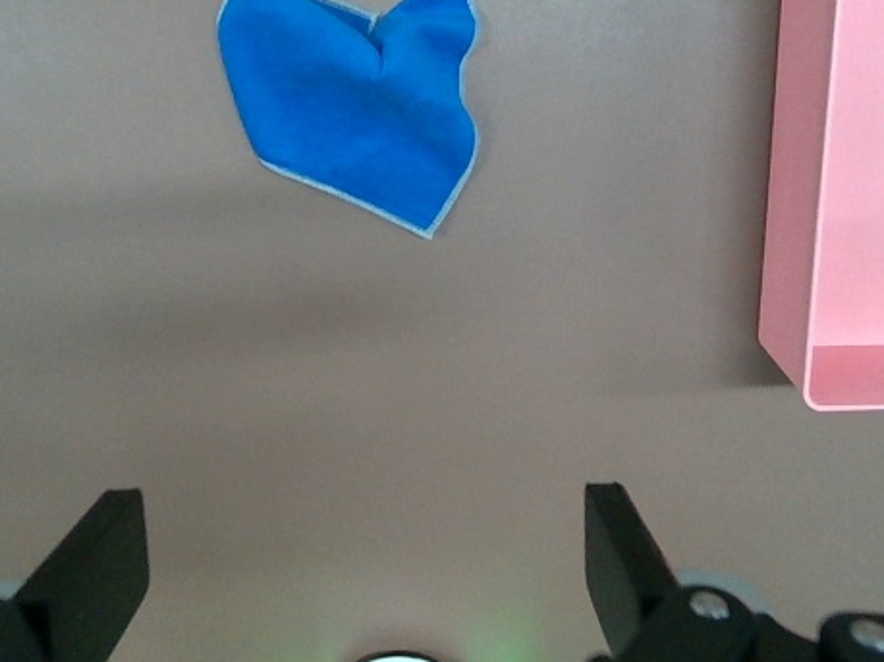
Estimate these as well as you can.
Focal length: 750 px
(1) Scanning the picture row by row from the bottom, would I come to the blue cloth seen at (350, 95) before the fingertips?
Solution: no
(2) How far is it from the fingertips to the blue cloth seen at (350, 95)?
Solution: 0.435 meters
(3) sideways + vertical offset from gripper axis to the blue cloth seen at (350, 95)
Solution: left 0.036 meters / up 0.110 meters
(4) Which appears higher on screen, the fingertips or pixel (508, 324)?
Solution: pixel (508, 324)
